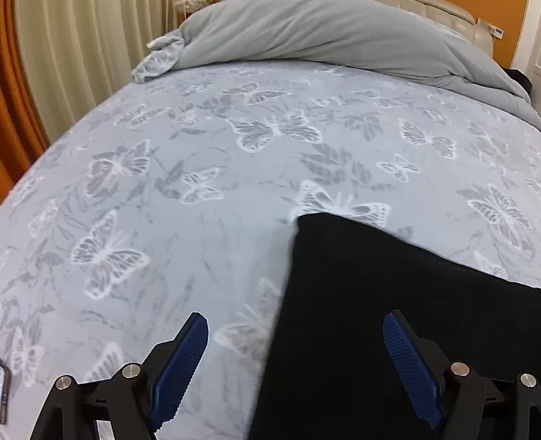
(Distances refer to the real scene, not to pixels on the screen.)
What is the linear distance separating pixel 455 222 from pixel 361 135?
8.43 inches

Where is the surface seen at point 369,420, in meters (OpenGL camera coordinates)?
(0.065, -0.137, -0.134)

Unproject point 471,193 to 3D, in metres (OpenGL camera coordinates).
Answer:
(0.302, 0.049, -0.316)

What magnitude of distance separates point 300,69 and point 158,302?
0.74m

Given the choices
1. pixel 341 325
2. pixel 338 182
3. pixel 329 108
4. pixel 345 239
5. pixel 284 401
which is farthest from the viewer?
pixel 329 108

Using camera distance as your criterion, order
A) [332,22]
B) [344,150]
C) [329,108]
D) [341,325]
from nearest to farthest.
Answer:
1. [341,325]
2. [344,150]
3. [329,108]
4. [332,22]

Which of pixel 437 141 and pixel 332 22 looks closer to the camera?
pixel 437 141

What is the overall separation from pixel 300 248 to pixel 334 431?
15.7 cm

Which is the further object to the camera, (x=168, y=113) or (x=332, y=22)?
(x=332, y=22)

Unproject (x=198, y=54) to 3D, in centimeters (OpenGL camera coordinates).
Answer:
(-24.0, 53.2, -70.9)

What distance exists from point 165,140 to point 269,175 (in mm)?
205

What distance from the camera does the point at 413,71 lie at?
2.279ft

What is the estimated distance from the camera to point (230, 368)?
176 millimetres

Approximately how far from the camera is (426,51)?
25.01 inches

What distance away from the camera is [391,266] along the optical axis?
21.9cm

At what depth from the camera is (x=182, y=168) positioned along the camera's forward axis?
348 mm

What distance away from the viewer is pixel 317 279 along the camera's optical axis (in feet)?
0.70

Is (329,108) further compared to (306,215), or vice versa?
(329,108)

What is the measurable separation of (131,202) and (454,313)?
1.237 ft

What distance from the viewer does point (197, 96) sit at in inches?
21.40

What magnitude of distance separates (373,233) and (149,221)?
0.24 m

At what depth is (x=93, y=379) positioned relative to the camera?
16.1cm

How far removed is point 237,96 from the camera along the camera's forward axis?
1.750 feet
